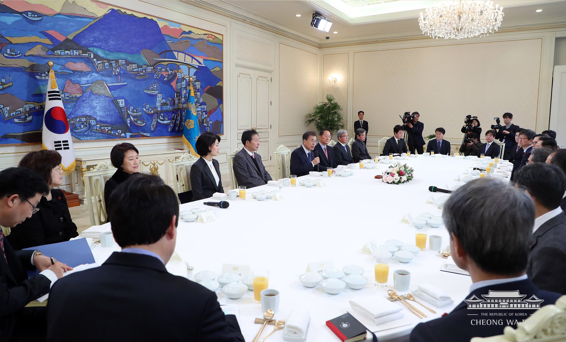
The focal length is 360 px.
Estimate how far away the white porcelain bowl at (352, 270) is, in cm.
160.2
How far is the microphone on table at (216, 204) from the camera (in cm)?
282.0
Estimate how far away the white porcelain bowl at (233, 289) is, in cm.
142.8
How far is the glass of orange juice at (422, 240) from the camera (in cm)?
194.1
